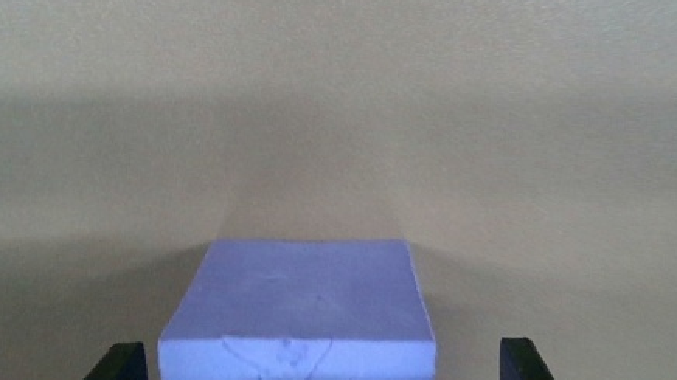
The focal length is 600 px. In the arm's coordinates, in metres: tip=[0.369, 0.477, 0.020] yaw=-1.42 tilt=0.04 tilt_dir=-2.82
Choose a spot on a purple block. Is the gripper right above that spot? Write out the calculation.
Purple block: pixel (295, 365)
Spot straight below the gripper: (324, 351)
Gap right in the picture: about -0.003 m
Gap up in the picture: about 0.018 m, ignoring height (the point only appears below the landing spot because of the viewpoint)
Picture right, in the arm's axes = (cos(yaw), sin(yaw)) = (cos(-1.42), sin(-1.42)) = (0.150, -0.989)
Picture up, in the arm's axes = (-sin(yaw), cos(yaw)) = (0.989, 0.150)
Move = gap right * picture right + gap up * picture up = -0.003 * (0.150, -0.989) + 0.018 * (0.989, 0.150) = (0.017, 0.006) m
Target = tip + move = (0.369, 0.477) + (0.017, 0.006) = (0.386, 0.483) m
Length of the move = sqrt(0.017^2 + 0.006^2) = 0.018 m
Lined up (within 0.02 m)? 0.018 < 0.02, so yes
